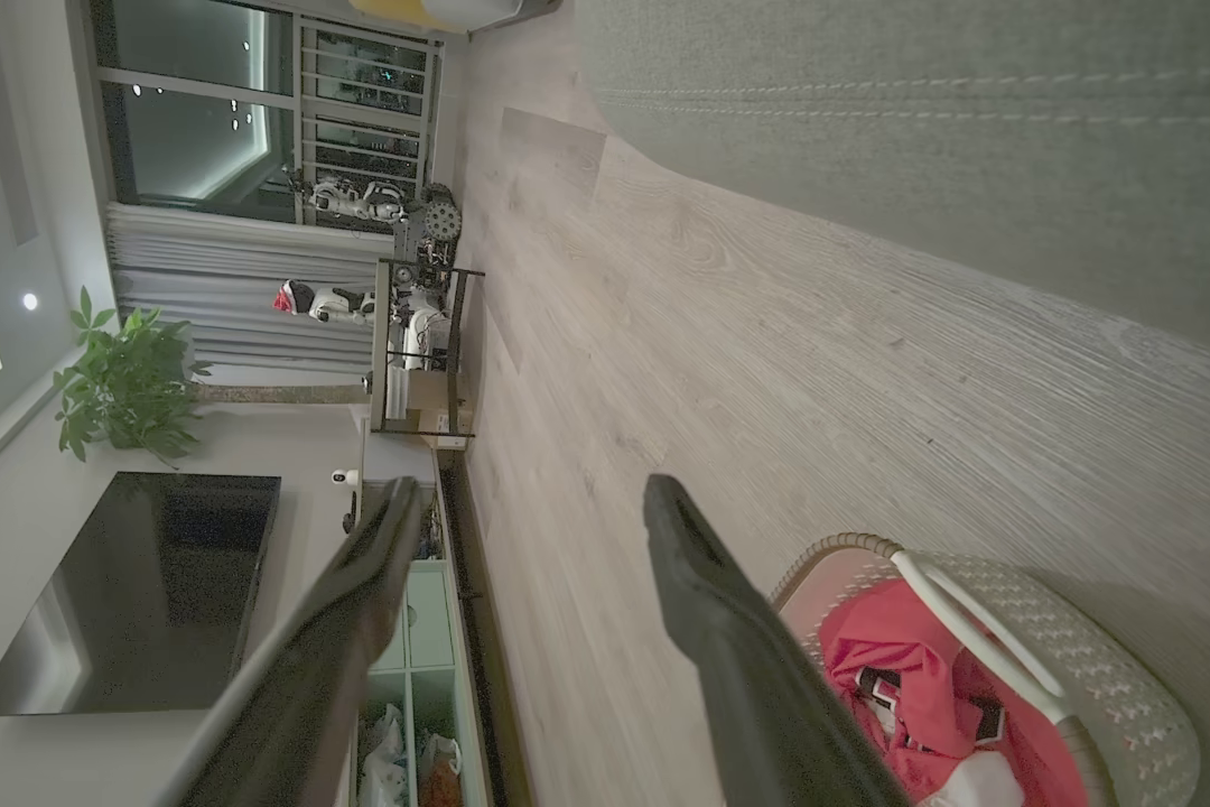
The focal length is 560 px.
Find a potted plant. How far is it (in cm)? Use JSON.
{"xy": [127, 388], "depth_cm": 330.9}
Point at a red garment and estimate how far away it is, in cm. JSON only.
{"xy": [883, 631], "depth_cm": 39.3}
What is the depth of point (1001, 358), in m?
0.435
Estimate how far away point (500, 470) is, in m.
2.042
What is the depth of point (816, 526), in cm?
60.9
